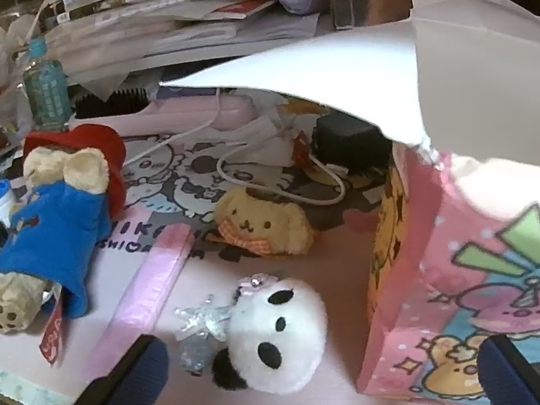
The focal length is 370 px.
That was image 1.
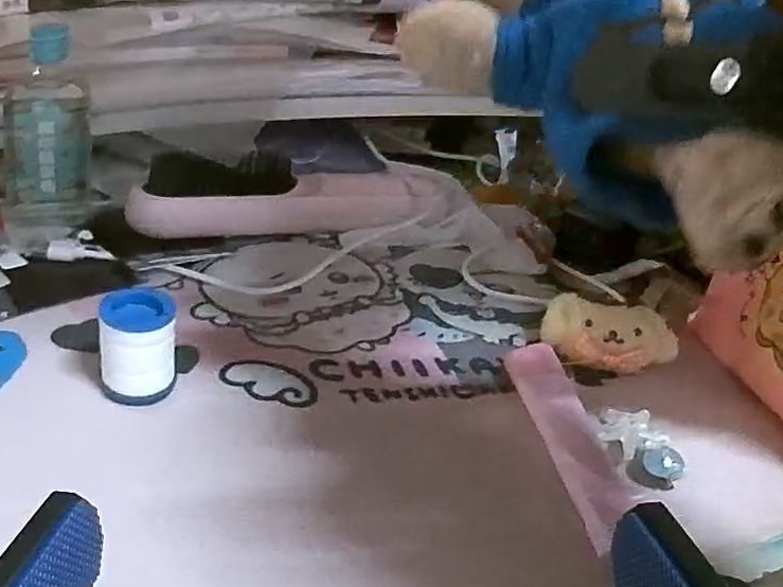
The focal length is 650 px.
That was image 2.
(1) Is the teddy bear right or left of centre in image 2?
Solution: Right.
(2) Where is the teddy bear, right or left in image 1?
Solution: Left.
